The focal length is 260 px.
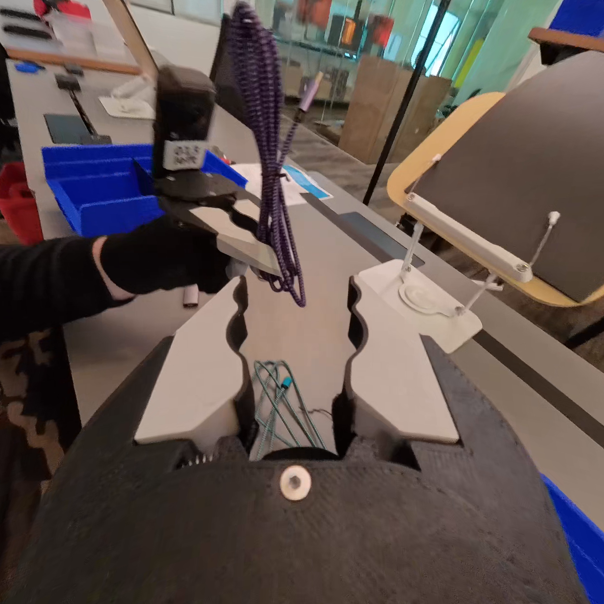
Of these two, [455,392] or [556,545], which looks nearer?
[556,545]

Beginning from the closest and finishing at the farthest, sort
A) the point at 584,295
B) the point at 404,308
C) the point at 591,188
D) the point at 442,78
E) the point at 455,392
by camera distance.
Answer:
1. the point at 455,392
2. the point at 584,295
3. the point at 591,188
4. the point at 404,308
5. the point at 442,78

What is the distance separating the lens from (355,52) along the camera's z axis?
4.816 m

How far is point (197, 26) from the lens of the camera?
3.839 meters

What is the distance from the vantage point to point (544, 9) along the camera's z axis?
3.163 m

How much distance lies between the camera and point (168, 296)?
41.0 cm

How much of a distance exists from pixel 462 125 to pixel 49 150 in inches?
27.90

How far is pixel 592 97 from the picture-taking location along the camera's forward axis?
0.388 m

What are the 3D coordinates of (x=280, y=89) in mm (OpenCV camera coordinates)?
(-12, -117, 144)

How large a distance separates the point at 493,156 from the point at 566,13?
4.531 ft

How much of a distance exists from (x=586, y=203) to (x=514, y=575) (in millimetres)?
482

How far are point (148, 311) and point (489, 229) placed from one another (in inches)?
20.08

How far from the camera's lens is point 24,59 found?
1157mm

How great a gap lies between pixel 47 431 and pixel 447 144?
69.8cm

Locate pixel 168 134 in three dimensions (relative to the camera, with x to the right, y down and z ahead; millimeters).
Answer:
(-112, -140, 218)

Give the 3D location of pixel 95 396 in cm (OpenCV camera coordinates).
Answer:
(-23.3, 10.6, 29.2)

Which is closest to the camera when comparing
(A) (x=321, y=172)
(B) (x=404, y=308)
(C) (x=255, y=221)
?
(C) (x=255, y=221)

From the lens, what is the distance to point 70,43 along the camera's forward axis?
1.344m

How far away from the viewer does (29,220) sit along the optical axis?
1197 mm

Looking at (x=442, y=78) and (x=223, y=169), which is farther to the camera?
(x=442, y=78)

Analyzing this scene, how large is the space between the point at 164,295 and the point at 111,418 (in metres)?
0.388

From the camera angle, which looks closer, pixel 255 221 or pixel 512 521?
pixel 512 521

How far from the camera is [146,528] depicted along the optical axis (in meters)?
0.043
